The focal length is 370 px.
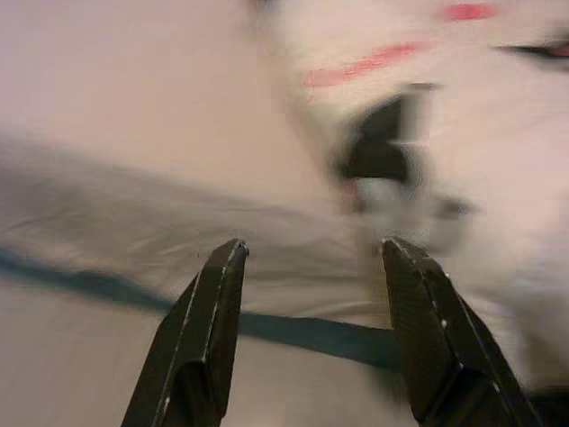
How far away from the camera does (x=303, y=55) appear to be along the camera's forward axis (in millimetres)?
469

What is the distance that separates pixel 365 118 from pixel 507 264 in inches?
7.01

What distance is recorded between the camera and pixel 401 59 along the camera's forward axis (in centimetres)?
39.5

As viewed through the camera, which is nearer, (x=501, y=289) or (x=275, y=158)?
(x=501, y=289)

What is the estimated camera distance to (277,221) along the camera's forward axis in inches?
16.03

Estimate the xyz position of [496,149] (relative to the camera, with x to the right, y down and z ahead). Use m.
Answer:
(0.151, -0.045, 0.262)

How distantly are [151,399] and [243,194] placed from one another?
0.347 meters

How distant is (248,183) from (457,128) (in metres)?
0.215

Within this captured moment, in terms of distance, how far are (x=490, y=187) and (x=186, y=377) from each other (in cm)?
24.7

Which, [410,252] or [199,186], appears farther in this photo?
[199,186]

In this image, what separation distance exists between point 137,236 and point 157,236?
1.12 inches

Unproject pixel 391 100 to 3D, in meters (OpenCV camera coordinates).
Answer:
(0.099, -0.104, 0.343)

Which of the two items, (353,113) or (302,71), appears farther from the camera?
(302,71)

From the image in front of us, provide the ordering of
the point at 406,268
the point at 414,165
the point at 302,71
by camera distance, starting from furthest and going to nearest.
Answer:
the point at 302,71 → the point at 414,165 → the point at 406,268

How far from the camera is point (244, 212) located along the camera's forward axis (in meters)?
0.410

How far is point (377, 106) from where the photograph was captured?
13.68 inches

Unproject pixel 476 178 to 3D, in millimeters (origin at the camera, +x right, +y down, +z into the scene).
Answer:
(135, -24, 259)

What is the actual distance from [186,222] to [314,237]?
14.8cm

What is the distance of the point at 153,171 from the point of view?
41.4 cm

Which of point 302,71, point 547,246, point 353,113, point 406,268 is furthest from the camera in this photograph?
point 302,71

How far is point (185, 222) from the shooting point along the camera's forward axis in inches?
16.94

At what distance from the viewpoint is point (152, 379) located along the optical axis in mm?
65

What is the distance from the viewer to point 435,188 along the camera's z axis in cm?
27.6
